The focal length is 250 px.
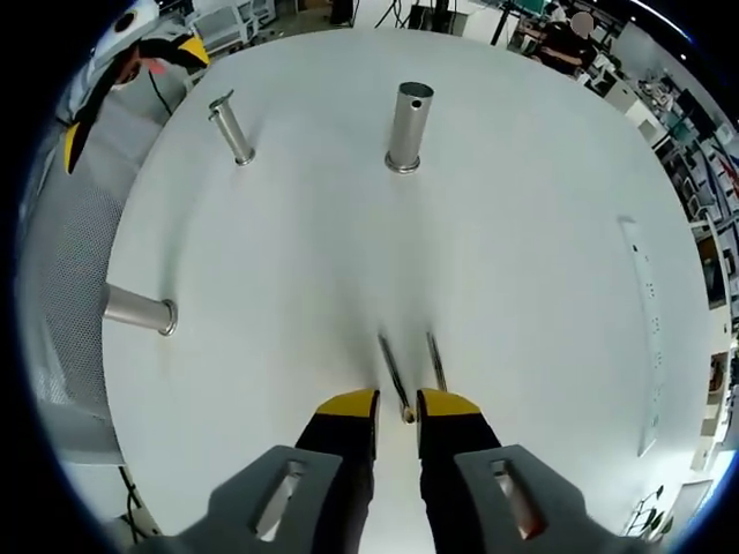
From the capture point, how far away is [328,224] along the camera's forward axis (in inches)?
5.77

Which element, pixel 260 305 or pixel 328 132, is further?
pixel 328 132

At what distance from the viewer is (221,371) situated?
11.8 centimetres

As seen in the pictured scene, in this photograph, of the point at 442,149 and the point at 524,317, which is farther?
the point at 442,149

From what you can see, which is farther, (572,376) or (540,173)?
(540,173)

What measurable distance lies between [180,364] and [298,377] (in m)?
0.091

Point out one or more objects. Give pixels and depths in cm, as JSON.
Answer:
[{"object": "worktop", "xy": [543, 231], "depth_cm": 15.7}]

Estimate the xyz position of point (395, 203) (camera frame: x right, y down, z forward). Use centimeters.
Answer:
(0.7, -5.1, 15.3)

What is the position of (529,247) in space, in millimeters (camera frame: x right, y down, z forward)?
(103, -25, 152)

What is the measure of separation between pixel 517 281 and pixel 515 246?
0.082 feet

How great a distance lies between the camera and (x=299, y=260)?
139 mm

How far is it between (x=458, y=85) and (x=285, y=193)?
23.3cm

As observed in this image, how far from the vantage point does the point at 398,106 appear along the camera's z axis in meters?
0.112

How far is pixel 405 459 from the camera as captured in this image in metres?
0.113

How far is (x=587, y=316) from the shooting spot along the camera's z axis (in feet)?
0.464

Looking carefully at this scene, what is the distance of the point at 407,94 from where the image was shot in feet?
0.333

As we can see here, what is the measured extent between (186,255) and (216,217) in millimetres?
37

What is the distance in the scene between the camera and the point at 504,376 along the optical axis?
12.8 centimetres
